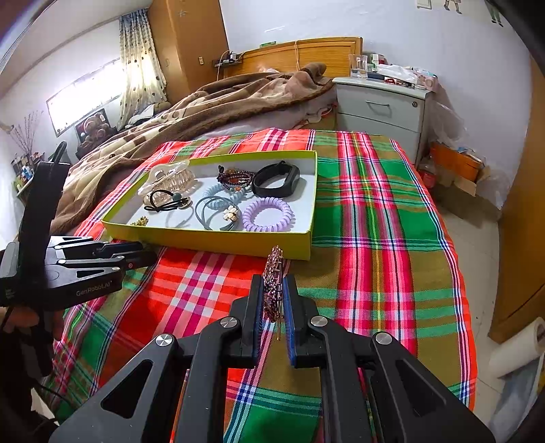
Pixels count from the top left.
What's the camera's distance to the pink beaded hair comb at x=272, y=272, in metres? About 0.125 metres.
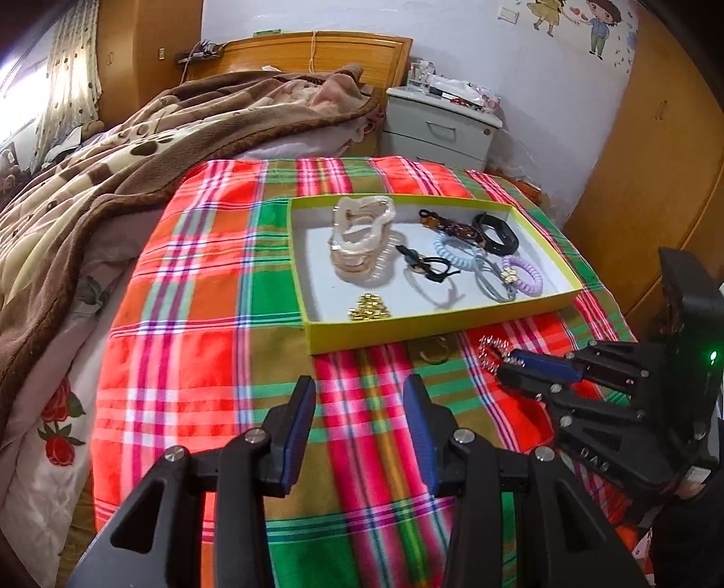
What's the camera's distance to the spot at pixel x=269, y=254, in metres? About 0.238 metres.
